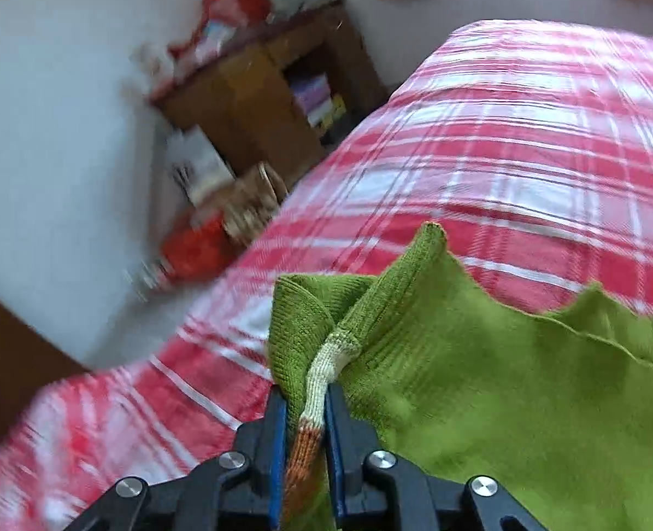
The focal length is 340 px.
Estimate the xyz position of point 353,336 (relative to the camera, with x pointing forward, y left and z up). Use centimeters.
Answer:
(13.2, -1.1, -2.8)

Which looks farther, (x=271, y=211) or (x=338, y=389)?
(x=271, y=211)

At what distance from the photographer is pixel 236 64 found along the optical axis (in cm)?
117.6

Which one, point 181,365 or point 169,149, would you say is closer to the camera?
point 181,365

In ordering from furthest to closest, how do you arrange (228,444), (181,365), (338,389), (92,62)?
(92,62), (181,365), (228,444), (338,389)

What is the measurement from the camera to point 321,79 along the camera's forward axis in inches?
63.91

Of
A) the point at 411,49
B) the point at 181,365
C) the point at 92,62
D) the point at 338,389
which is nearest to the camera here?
the point at 338,389

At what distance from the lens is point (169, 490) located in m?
0.062

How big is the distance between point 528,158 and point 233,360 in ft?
0.955

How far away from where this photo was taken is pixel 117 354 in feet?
4.435

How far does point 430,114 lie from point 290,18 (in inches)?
57.85

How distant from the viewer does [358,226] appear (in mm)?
264

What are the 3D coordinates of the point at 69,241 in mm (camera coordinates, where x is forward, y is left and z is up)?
(1231, 1185, 150)

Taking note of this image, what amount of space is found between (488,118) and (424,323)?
28.5cm

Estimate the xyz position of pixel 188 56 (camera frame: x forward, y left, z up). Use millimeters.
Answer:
(1162, 567, 932)

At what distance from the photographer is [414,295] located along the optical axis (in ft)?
0.485

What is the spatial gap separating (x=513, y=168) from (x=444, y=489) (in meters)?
0.258

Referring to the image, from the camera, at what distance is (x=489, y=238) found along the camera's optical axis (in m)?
0.203

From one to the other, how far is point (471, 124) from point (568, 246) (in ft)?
0.633

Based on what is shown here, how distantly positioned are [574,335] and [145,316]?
167.4 cm

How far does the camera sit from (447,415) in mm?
127

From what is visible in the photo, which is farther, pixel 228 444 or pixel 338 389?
pixel 228 444

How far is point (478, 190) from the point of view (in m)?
0.239
